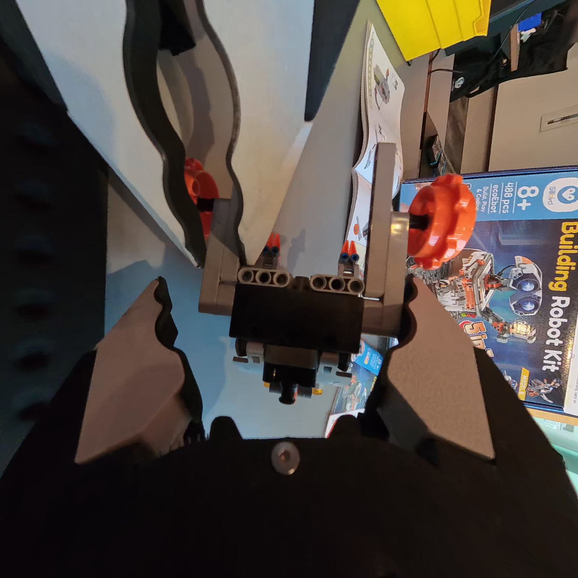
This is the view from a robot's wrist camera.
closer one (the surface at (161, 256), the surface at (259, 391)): The surface at (161, 256)
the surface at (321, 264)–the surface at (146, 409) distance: 23.5 cm
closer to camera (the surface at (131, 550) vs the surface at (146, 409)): The surface at (131, 550)
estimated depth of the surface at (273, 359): 10.5 cm
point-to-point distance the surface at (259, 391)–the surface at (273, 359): 13.9 cm
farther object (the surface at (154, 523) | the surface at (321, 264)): The surface at (321, 264)
